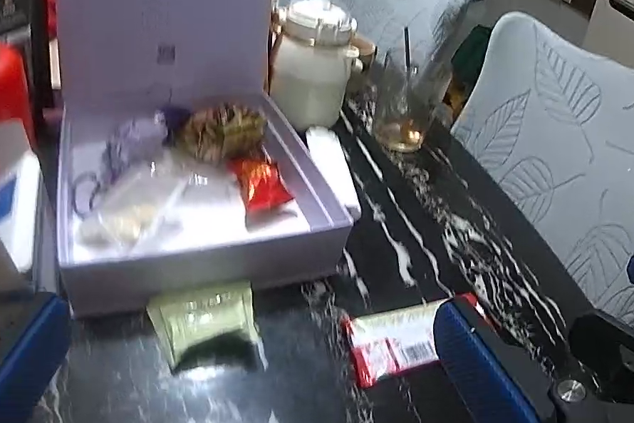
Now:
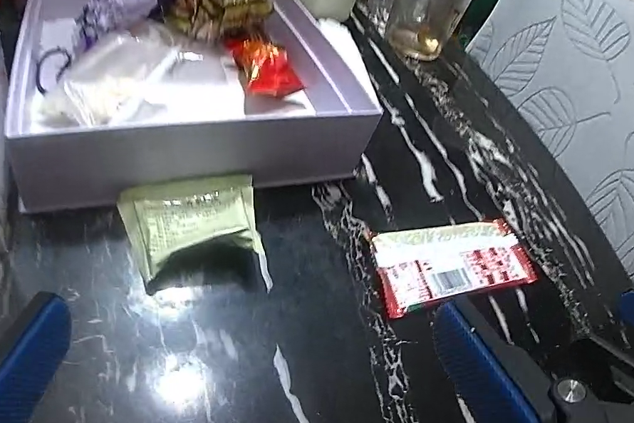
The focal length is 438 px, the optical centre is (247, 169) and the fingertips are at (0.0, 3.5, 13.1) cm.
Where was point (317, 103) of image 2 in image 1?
[306, 210]
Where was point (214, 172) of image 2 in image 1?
[220, 280]
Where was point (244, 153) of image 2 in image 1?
[243, 264]
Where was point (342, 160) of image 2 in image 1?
[325, 260]
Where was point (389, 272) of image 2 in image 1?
[363, 349]
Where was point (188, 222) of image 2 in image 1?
[201, 321]
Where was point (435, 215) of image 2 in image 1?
[408, 297]
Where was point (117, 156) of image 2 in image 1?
[144, 273]
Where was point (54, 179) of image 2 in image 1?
[96, 291]
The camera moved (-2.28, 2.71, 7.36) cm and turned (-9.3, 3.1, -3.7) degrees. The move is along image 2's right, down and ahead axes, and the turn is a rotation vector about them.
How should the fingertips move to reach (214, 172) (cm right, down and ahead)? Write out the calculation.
Same point in image 1: (220, 280)
Lens distortion: too large to triangulate
Depth ≈ 25.7 cm
Right of the camera = (x - centre x) · depth / focal length = (214 - 247) · 25.7 / 438 = -1.9 cm
Down from the camera = (y - centre y) · depth / focal length = (172 - 169) · 25.7 / 438 = 0.2 cm
From the fingertips = (right, down, depth) - fingertips = (-1.9, 0.2, 25.7) - (0.0, 3.5, 13.1) = (-1.9, -3.3, 12.6) cm
Between the fingers? no
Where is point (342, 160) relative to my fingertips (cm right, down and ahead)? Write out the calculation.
Same point in image 1: (325, 260)
Lens distortion: small
Corrected for the turn = (325, 260) rotated by (9.3, -3.1, 3.7) degrees = (296, 191)
Parallax in x = 296 - 342 = -46 px
Pixels from centre = 296 - 247 = 49 px
Depth = (focal length · move right - pixels from centre · move ahead) / parallax = (438 · (-2.28) - 49 · 7.36) / (-46) = (-998.64 - 360.64) / (-46) = -1359.28 / (-46) = 29.5 cm
Right of the camera = (x - centre x) · depth / focal length = (342 - 247) · 29.5 / 438 = 6.4 cm
Down from the camera = (y - centre y) · depth / focal length = (160 - 169) · 29.5 / 438 = -0.6 cm
From the fingertips = (right, down, depth) - fingertips = (6.4, -0.6, 29.5) - (0.0, 3.5, 13.1) = (6.4, -4.1, 16.4) cm
Between the fingers? no
